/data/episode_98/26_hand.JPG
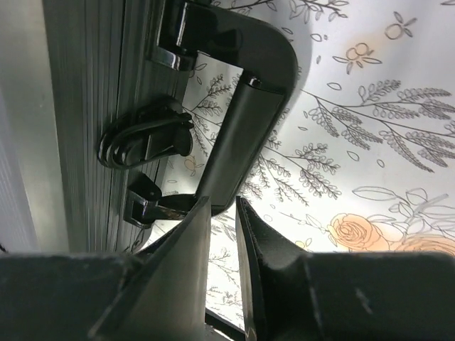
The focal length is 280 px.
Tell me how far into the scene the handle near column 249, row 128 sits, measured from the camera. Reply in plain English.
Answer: 143mm, roughly.
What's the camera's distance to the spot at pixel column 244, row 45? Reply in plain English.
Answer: Estimated at 114mm.
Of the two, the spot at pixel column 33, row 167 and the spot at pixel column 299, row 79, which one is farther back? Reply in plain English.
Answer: It's the spot at pixel column 299, row 79.
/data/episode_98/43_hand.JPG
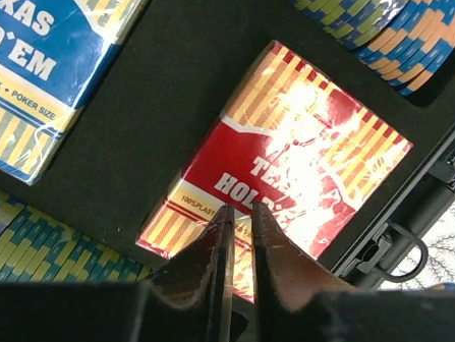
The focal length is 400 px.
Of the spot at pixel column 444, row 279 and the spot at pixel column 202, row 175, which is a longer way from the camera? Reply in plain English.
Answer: The spot at pixel column 444, row 279 is the farther one.
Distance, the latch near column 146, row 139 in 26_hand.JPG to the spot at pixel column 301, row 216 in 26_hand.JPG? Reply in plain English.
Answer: Just about 107mm.
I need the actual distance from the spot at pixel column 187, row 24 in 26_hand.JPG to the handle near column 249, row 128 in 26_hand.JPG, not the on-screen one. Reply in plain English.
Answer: 57mm or so.
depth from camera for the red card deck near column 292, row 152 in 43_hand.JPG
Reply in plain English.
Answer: Depth: 142mm.
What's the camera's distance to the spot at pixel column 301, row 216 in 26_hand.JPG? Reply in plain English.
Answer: I'd say 179mm.
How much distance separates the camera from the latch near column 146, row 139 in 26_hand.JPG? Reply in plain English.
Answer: Approximately 137mm.
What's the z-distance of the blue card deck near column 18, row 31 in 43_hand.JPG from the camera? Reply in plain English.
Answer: Looks like 125mm.
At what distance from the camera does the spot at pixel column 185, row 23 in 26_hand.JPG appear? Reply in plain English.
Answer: Roughly 106mm from the viewpoint.
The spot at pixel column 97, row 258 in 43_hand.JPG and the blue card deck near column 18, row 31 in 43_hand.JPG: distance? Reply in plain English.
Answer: I'd say 85mm.
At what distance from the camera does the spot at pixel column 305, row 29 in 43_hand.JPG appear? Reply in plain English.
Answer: About 138mm from the camera.
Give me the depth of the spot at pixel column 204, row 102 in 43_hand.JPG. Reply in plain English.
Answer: Somewhere near 145mm.
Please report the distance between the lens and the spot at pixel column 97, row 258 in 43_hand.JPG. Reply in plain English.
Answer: It's roughly 157mm from the lens.
